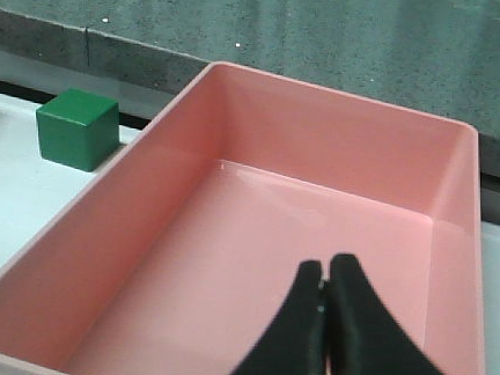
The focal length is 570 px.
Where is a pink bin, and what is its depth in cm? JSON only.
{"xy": [133, 303], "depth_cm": 39.3}
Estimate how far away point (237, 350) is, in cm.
37.8
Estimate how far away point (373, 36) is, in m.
0.66
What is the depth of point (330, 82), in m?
0.53
